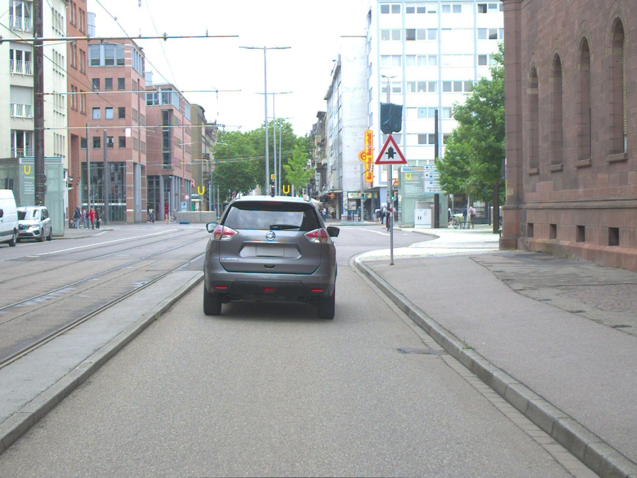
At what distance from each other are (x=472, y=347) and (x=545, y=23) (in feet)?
79.2

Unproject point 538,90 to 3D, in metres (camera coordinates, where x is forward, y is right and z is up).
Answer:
(38.40, 6.17, 4.14)

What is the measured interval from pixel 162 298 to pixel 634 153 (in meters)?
11.9

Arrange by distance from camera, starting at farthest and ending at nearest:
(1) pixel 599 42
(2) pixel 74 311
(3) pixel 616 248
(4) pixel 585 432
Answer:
(1) pixel 599 42
(3) pixel 616 248
(2) pixel 74 311
(4) pixel 585 432

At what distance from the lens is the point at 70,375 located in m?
10.7

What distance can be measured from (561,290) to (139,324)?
7884 millimetres

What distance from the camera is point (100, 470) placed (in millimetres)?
7414

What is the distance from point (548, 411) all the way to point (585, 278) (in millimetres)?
13480

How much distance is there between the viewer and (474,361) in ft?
45.0

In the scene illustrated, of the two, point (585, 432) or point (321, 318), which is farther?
point (321, 318)

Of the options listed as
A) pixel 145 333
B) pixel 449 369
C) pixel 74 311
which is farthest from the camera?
pixel 74 311

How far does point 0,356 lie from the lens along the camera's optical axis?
12332mm

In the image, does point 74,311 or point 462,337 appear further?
point 74,311

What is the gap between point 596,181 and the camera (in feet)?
102

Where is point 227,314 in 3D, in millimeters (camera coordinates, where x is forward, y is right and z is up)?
(17610, -1172, -972)

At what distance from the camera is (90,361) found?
38.4 feet

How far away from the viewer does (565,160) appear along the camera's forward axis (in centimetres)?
3434

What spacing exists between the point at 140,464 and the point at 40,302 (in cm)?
1136

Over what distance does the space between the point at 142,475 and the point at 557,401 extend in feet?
12.3

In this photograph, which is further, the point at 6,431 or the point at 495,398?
the point at 495,398

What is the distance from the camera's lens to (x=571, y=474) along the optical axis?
771 centimetres

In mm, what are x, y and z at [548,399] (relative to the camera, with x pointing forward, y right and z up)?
(10071, 1689, -1171)

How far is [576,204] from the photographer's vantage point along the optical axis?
32.6m
